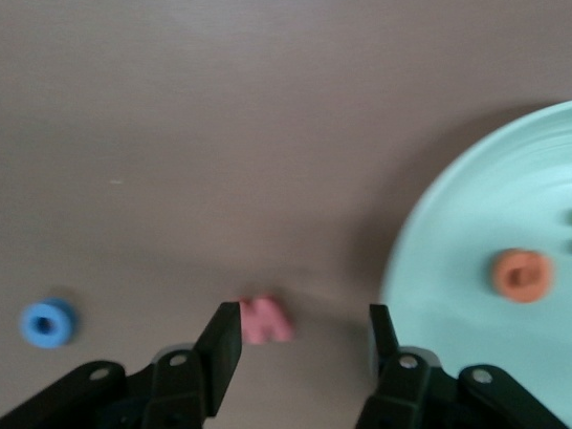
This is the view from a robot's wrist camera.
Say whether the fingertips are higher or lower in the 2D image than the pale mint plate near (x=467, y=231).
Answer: lower
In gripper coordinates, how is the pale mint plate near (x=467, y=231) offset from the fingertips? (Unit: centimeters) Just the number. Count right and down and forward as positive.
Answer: 7.6, -3.1, 3.4
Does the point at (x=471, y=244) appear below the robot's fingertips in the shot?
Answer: no
